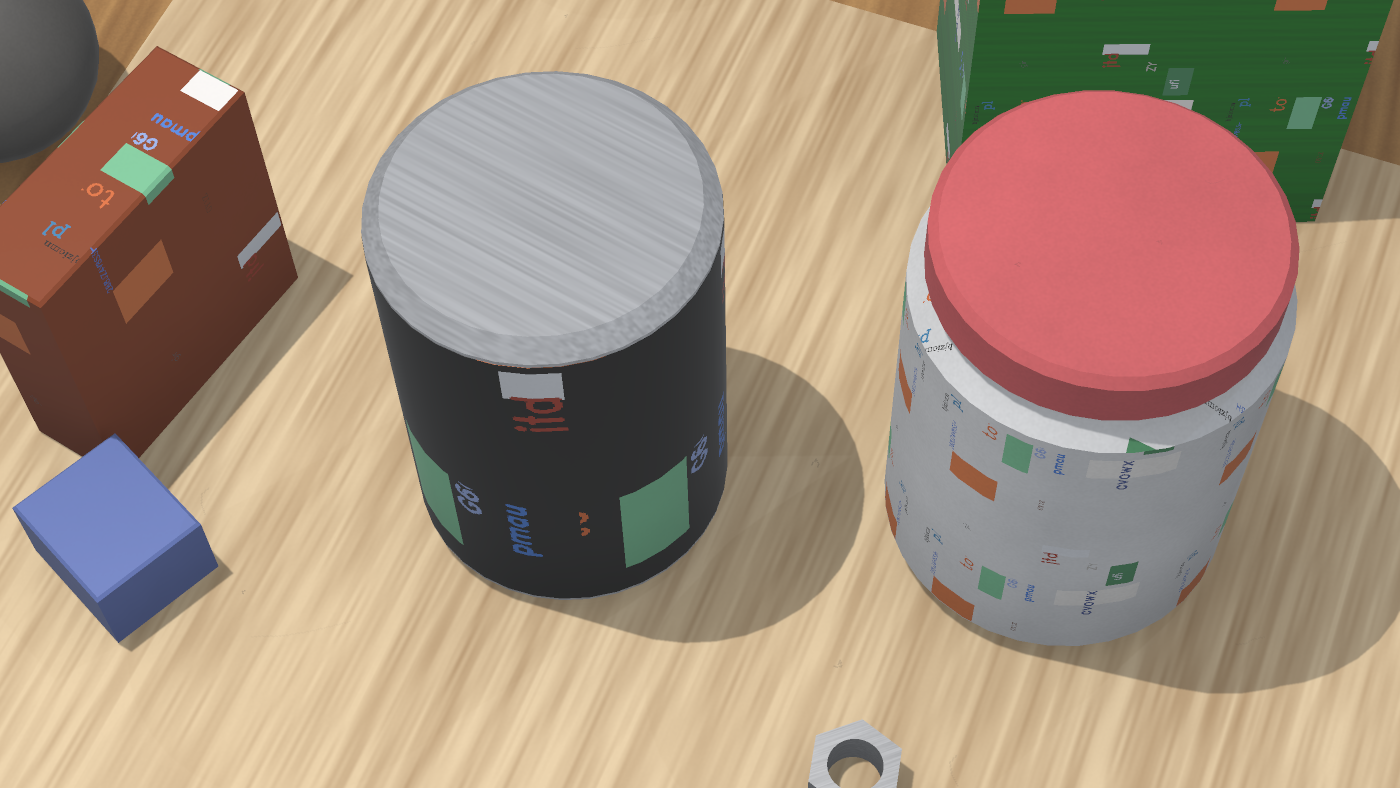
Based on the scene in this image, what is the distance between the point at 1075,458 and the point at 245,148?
0.691 ft

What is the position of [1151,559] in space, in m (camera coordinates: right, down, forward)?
(0.097, 0.036, 0.498)

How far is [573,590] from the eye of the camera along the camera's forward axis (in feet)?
1.754

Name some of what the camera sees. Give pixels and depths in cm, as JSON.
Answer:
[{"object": "jar", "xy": [1085, 363], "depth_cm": 44.1}, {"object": "box", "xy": [139, 257], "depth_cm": 52.3}]

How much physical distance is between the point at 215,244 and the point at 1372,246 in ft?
0.954

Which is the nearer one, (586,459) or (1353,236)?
(586,459)

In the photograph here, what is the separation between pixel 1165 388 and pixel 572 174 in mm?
127

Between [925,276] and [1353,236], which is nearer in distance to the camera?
[925,276]

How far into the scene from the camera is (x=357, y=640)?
539 millimetres

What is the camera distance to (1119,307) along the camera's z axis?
448 millimetres

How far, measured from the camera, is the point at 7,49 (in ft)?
1.877

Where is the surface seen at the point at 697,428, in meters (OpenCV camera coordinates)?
(-0.001, 0.008, 0.504)

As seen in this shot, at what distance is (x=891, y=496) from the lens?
53.6cm

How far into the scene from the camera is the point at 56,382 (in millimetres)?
532

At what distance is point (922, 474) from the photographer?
502mm

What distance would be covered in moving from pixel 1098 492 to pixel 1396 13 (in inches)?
9.25

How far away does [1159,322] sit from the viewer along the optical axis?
0.446 m

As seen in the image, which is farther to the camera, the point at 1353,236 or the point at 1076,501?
the point at 1353,236
